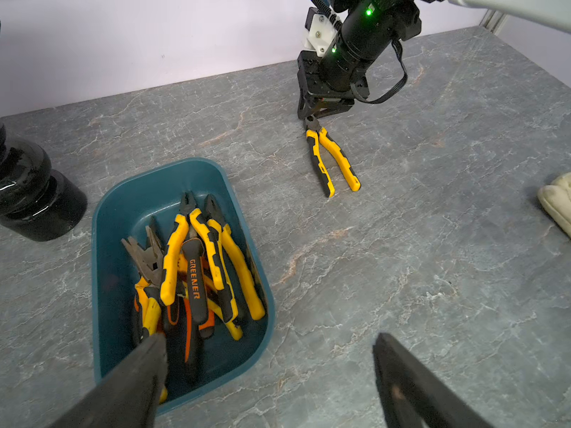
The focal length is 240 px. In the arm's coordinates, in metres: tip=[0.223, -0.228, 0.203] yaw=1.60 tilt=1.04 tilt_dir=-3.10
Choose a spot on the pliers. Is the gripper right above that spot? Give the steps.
Pliers: pixel (317, 134)
Going straight down, the gripper lands at: (269, 364)
Error right in the image ≈ 0.083 m
Error up in the image ≈ 0.306 m
Image right, in the arm's axes = (cos(yaw), sin(yaw)) = (cos(1.60), sin(1.60)) = (-0.029, 1.000)
Image up, in the arm's axes = (-sin(yaw), cos(yaw)) = (-1.000, -0.029)
Move = error right * image right + error up * image up = 0.083 * (-0.029, 1.000) + 0.306 * (-1.000, -0.029) = (-0.308, 0.074) m
New position = tip + move = (0.223, -0.228) + (-0.308, 0.074) = (-0.085, -0.154) m
Distance to move = sqrt((-0.308)^2 + 0.074^2) = 0.317 m
Lined up (within 0.02 m)? 0.317 >= 0.02, so no
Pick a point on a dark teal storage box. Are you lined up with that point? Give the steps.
Dark teal storage box: pixel (148, 195)
Going straight down, the gripper lands at: (269, 364)
Error right in the image ≈ -0.165 m
Error up in the image ≈ 0.188 m
Image right, in the arm's axes = (cos(yaw), sin(yaw)) = (cos(1.60), sin(1.60)) = (-0.029, 1.000)
Image up, in the arm's axes = (-sin(yaw), cos(yaw)) = (-1.000, -0.029)
Move = error right * image right + error up * image up = -0.165 * (-0.029, 1.000) + 0.188 * (-1.000, -0.029) = (-0.183, -0.170) m
New position = tip + move = (0.223, -0.228) + (-0.183, -0.170) = (0.040, -0.398) m
Distance to move = sqrt((-0.183)^2 + (-0.170)^2) = 0.250 m
Lined up (within 0.02 m)? 0.250 >= 0.02, so no
